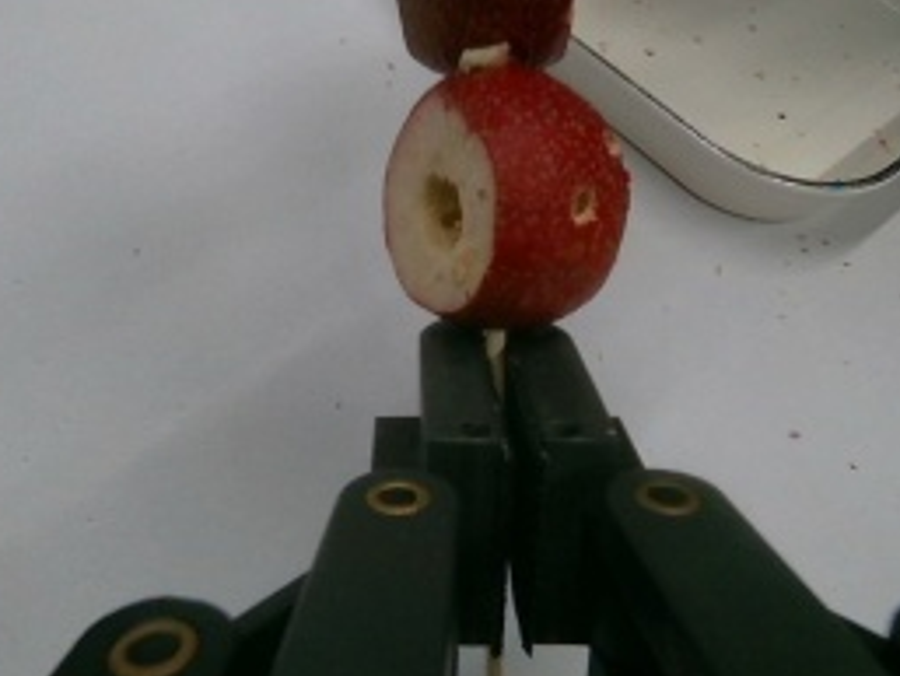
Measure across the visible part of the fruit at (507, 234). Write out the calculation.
Actual size: about 2.7 cm
Opposite edges: (507, 64), (507, 327)
Size in the image = 327 - 64 = 263 px
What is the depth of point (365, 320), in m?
0.145
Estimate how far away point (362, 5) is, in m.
0.196
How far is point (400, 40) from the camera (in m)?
0.189
